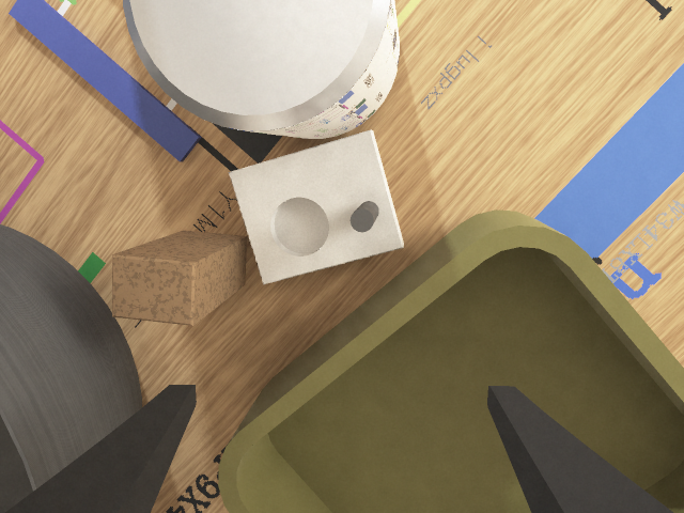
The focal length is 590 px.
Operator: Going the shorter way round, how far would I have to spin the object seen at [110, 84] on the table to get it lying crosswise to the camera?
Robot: Roughly 41 deg.
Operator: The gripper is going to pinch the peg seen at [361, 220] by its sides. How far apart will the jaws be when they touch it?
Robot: Roughly 9 millimeters.
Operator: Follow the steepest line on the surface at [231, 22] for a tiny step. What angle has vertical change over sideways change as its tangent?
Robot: Roughly 0 deg.
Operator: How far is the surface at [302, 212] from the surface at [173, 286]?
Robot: Roughly 76 millimeters.
